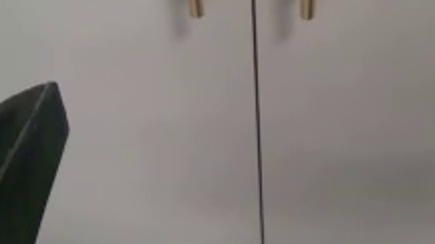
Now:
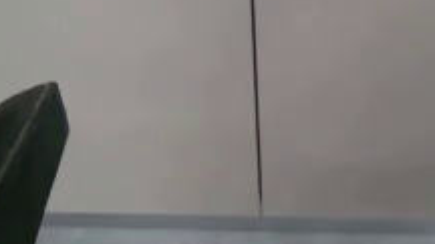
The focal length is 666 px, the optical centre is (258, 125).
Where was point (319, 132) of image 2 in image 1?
[314, 215]
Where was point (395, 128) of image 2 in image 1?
[379, 212]
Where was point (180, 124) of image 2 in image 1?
[196, 209]
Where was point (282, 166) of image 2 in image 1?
[283, 240]
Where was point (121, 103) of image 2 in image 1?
[147, 194]
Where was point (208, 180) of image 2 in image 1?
out of view
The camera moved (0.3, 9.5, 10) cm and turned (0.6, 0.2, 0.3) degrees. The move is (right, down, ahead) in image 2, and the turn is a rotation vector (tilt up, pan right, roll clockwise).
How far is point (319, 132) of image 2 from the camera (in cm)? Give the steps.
Match in image 1: (314, 215)
Lens distortion: small
With the camera's turn undone = (314, 215) rotated by (-0.6, -0.2, -0.3) degrees = (312, 222)
Parallax in y = 222 - 132 = 90 px
Pixels from centre = 222 - 125 = 97 px
Depth = (focal length · move down - pixels from centre · move ahead) / parallax = (666 · 9.5 - 97 · 10) / 90 = (6327 - 970) / 90 = 5357 / 90 = 59.5 cm
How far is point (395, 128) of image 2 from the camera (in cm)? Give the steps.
Match in image 1: (379, 212)
Lens distortion: small
With the camera's turn undone = (379, 212) rotated by (-0.6, -0.2, -0.3) degrees = (377, 218)
Parallax in y = 218 - 128 = 90 px
Pixels from centre = 218 - 125 = 93 px
Depth = (focal length · move down - pixels from centre · move ahead) / parallax = (666 · 9.5 - 93 · 10) / 90 = (6327 - 930) / 90 = 5397 / 90 = 60.0 cm
